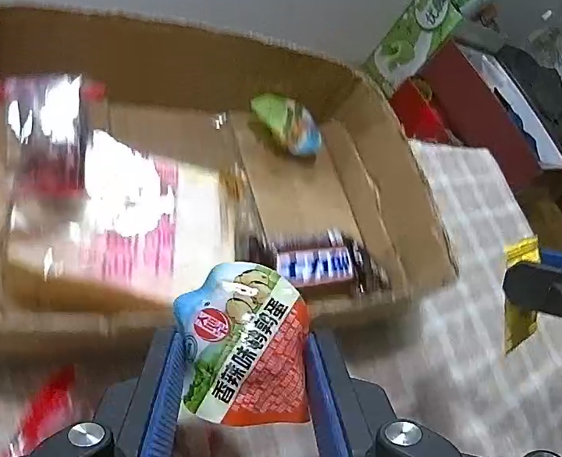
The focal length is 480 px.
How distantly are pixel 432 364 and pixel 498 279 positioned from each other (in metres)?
0.131

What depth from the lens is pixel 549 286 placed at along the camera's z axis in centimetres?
16.4

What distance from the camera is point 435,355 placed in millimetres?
303

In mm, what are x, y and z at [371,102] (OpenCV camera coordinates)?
(62, -84, 314)

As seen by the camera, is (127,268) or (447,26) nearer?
(127,268)

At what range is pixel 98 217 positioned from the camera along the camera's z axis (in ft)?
0.633

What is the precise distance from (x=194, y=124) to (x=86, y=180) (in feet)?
0.376

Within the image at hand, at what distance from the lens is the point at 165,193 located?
0.711 ft

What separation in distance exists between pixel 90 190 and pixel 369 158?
19.0 centimetres

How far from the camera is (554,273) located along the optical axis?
0.536 ft

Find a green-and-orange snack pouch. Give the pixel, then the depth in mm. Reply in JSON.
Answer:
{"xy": [243, 361], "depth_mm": 113}

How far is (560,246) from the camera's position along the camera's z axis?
1.035m

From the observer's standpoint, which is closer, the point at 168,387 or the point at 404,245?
the point at 168,387

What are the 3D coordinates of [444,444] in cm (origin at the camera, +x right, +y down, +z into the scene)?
(2.9, 3.8, 7.6)

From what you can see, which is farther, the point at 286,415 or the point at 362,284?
the point at 362,284

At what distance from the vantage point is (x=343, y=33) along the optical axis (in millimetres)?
871

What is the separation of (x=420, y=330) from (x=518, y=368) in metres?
0.109

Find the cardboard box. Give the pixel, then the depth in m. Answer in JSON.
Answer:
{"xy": [410, 200], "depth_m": 0.288}

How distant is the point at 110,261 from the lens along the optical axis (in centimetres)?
18.5
